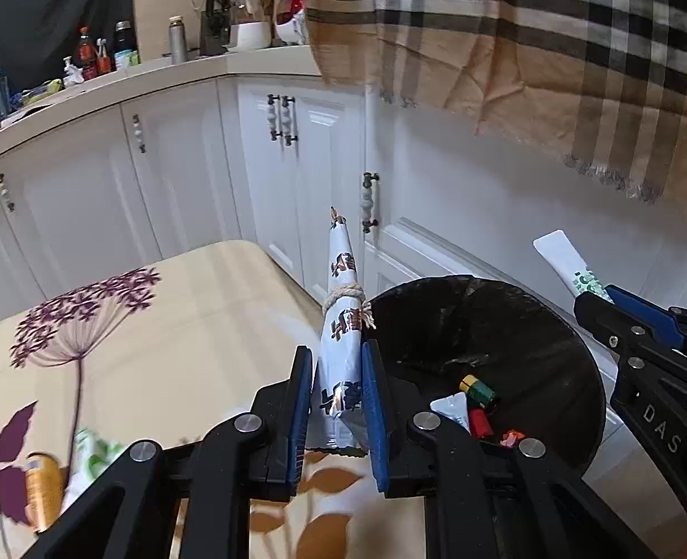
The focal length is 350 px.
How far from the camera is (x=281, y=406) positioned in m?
0.086

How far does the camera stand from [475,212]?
0.454 metres

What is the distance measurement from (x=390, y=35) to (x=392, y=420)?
0.446m

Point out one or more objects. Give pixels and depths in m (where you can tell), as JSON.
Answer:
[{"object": "crumpled green-and-white wrapper", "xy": [90, 458], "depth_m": 0.138}, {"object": "small green-and-yellow cylinder", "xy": [479, 389], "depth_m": 0.371}, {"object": "checked cloth", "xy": [556, 32], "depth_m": 0.210}, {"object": "white printed packet", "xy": [343, 338], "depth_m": 0.123}, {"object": "gold can", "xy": [43, 489]}]

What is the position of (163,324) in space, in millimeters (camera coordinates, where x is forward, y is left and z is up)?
(236, 136, -35)

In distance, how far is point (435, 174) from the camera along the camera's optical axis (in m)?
0.484

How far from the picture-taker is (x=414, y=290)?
382 mm

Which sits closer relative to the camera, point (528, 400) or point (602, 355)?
point (528, 400)

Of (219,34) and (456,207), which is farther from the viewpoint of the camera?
(219,34)

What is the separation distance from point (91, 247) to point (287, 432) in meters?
1.089

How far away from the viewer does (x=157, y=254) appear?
102.4cm

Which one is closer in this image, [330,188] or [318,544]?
[318,544]

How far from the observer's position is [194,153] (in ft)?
3.063

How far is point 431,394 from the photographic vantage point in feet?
1.258

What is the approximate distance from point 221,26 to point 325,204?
918 mm

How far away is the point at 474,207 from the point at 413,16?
269mm

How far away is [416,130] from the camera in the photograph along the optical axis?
0.476 meters

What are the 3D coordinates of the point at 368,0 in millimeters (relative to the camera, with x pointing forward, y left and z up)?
(363, -37, 383)
